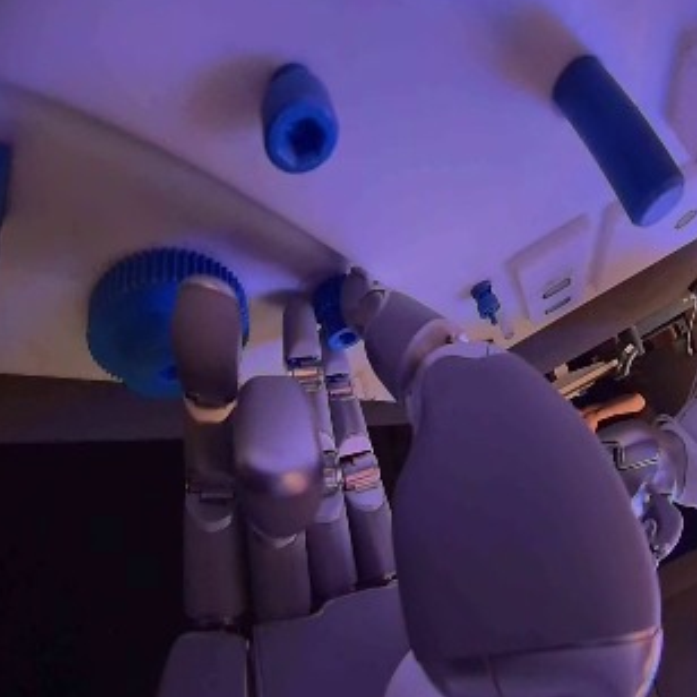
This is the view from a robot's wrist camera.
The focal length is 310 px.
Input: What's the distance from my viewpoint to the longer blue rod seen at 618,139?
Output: Depth: 4.5 cm.
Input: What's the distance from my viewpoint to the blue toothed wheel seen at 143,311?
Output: Depth: 8.9 cm.
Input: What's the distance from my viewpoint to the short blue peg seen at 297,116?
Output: Depth: 4.5 cm.
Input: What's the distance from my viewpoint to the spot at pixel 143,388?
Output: Depth: 11.2 cm.
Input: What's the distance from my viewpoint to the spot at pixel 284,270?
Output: Depth: 11.6 cm.
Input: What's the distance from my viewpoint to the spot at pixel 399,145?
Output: Depth: 7.4 cm.
